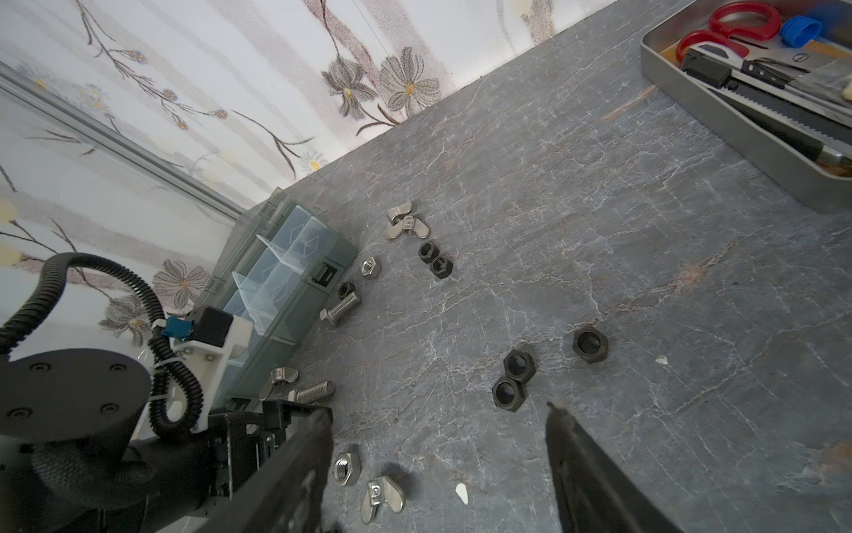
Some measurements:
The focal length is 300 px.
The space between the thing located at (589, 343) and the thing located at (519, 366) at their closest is 0.030 m.
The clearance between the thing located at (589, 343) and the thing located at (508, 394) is 0.045 m.
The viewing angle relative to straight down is 45°.
